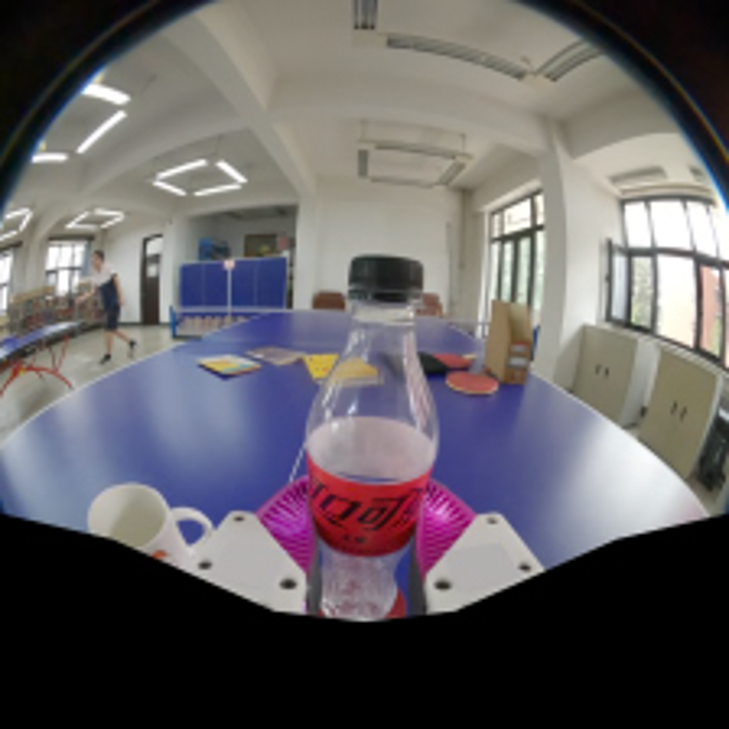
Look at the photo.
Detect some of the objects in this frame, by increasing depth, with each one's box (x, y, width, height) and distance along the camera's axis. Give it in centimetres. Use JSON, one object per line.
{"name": "red table tennis paddle", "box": [446, 371, 52, 23], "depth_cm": 79.9}
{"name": "brown cardboard file box", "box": [485, 299, 49, 85], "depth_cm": 80.6}
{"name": "yellow book", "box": [303, 355, 35, 26], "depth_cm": 86.5}
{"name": "red table tennis paddle", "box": [433, 355, 39, 16], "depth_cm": 99.2}
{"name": "brown chair", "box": [312, 290, 33, 19], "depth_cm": 592.4}
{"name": "brown chair", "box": [417, 293, 26, 26], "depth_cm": 613.3}

